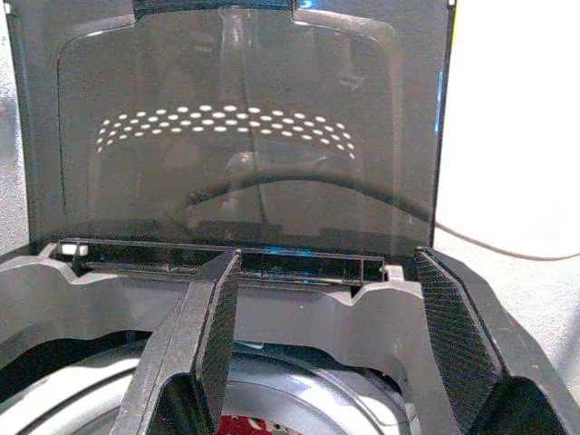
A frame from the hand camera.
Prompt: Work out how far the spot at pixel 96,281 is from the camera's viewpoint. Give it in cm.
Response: 37.9 centimetres

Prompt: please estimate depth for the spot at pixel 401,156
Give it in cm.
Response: 34.4 centimetres

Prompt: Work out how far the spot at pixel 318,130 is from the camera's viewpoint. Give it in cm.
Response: 35.4 centimetres

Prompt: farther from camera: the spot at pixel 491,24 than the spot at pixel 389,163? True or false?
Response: true

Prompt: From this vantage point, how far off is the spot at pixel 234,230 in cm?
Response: 38.8 centimetres

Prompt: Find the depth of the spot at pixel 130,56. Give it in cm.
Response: 35.7 centimetres

